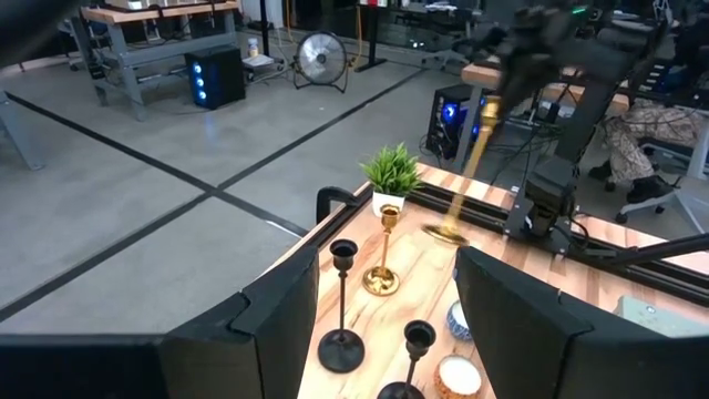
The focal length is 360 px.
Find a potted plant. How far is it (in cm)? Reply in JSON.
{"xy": [390, 170], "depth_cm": 76.2}
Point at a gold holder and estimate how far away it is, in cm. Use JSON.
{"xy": [380, 278], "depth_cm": 67.0}
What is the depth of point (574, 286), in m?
0.690
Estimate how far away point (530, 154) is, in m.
2.995
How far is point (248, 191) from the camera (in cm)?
252.1
